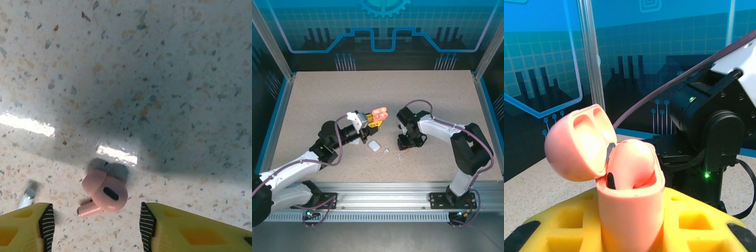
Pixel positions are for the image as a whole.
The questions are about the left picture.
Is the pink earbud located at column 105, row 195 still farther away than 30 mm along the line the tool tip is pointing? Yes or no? no
